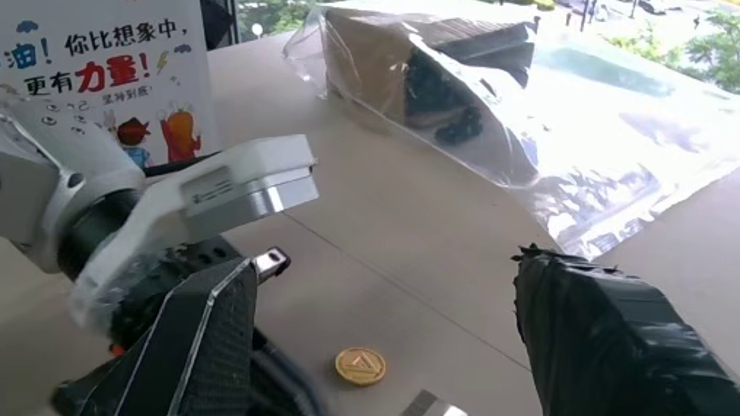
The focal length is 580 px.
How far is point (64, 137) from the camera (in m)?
0.24
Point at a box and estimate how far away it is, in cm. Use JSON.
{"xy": [91, 27], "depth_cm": 33.8}
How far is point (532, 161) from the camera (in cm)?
37.4
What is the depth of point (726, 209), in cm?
36.1
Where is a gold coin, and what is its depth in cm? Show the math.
Pixel: (362, 367)
Opposite edges: (336, 367), (386, 367)
Apparent size = 386 - 336 = 50 px
Real size: about 2.2 cm
Depth = focal length * real size / apparent size = 580 * 2.2 / 50 = 25.5 cm
